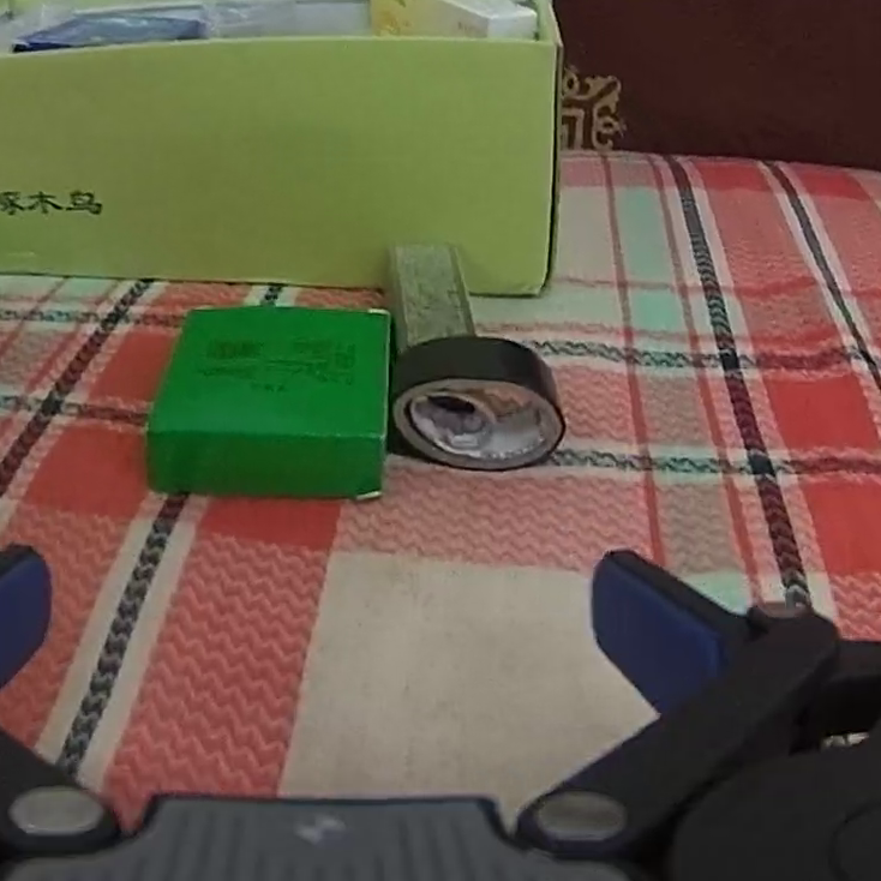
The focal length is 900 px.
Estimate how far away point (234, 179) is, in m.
0.29
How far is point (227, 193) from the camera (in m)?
0.30
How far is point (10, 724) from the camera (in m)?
0.17
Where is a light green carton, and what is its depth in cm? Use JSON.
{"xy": [217, 159], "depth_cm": 29.2}
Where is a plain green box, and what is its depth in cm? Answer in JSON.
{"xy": [270, 402], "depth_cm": 22.7}
